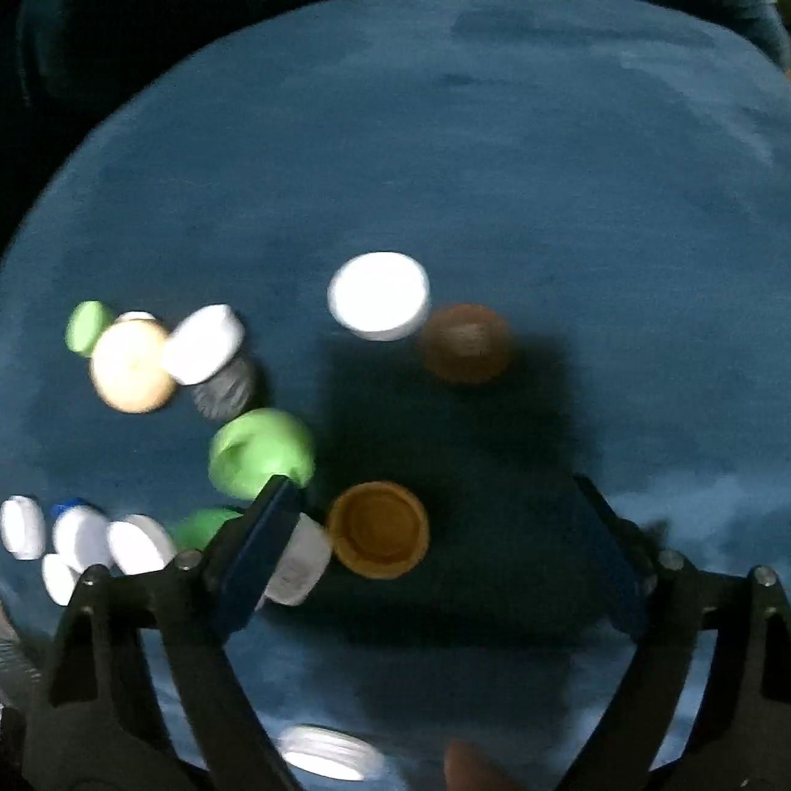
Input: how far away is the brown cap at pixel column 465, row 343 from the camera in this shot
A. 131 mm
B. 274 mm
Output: A
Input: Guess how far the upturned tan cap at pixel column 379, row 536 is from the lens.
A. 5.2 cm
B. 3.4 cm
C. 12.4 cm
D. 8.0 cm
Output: C
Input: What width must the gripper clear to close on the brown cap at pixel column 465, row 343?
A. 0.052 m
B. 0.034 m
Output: B
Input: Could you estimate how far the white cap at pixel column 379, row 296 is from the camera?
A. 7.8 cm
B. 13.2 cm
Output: B
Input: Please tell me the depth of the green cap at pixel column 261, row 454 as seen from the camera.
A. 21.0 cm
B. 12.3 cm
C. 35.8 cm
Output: B
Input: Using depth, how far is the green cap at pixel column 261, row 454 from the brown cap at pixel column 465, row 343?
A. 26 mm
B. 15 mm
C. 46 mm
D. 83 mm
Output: D
